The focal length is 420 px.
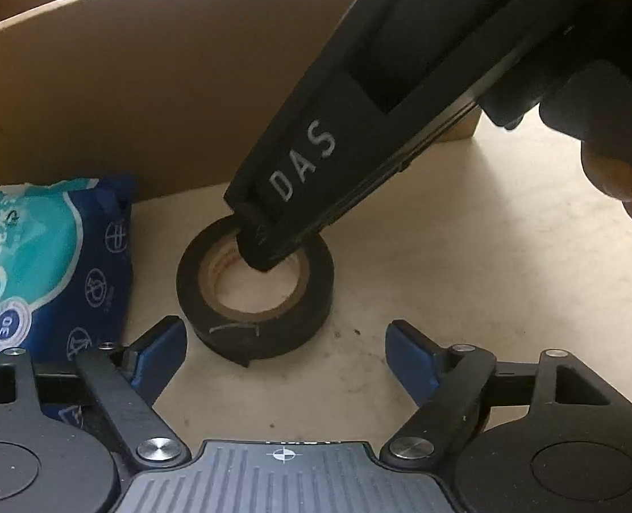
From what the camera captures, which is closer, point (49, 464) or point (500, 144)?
point (49, 464)

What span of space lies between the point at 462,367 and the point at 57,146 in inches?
6.89

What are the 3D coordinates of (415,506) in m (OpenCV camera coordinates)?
(0.014, 0.035, 0.052)

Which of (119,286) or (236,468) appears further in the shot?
(119,286)

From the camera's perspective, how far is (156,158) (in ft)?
0.61

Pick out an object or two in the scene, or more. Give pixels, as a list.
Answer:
- worktop [484, 250]

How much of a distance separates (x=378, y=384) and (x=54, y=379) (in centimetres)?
12.4

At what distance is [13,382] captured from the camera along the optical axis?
3.12 inches

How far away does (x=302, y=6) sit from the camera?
140mm

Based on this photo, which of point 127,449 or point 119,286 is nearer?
point 127,449

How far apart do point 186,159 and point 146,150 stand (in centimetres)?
2.0

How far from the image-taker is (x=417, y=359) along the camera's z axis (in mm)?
124

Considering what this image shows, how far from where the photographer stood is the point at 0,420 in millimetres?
58

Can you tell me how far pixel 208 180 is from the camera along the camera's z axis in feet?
0.69

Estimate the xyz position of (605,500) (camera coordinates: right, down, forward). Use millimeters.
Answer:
(43, 36, 45)

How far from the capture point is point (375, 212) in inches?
8.59

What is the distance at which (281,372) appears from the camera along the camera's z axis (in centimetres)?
17.3

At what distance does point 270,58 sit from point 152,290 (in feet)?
0.37
